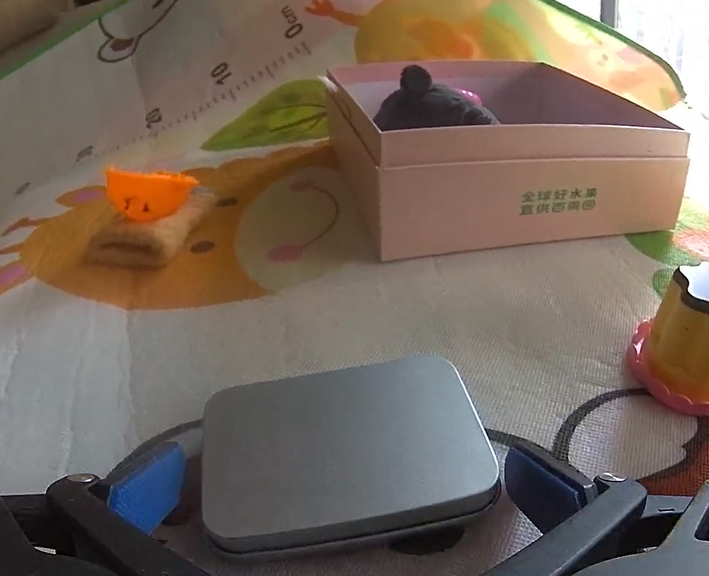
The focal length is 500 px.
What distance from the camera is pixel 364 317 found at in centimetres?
22.2

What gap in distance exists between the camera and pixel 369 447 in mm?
132

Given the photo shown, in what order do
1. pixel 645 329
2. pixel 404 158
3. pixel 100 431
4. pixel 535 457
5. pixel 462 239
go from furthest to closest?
1. pixel 462 239
2. pixel 404 158
3. pixel 645 329
4. pixel 100 431
5. pixel 535 457

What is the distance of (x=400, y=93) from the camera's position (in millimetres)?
276

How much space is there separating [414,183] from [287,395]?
126mm

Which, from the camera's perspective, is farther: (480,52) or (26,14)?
(26,14)

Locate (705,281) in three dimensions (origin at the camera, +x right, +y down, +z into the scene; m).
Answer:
(0.136, -0.005, 0.158)

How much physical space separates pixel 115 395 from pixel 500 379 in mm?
157

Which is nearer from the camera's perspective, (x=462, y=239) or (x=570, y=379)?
(x=570, y=379)

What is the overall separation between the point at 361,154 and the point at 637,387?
0.581ft

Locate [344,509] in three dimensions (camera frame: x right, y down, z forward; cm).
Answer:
(-0.2, 5.6, 11.7)

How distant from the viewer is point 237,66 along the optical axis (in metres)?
0.541

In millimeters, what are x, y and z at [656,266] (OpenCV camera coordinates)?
(170, -15, 243)

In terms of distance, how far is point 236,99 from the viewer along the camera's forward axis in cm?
53.2

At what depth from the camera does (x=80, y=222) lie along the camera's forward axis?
1.050 feet

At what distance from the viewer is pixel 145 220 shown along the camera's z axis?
268 mm

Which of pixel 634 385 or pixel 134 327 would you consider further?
pixel 134 327

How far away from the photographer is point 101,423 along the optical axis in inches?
6.85

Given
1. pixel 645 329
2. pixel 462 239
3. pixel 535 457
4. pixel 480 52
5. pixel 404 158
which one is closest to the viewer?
pixel 535 457

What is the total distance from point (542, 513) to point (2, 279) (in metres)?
0.316

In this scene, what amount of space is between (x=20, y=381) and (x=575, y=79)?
42.0 centimetres

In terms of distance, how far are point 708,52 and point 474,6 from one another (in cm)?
233.0

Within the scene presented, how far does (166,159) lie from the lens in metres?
0.451
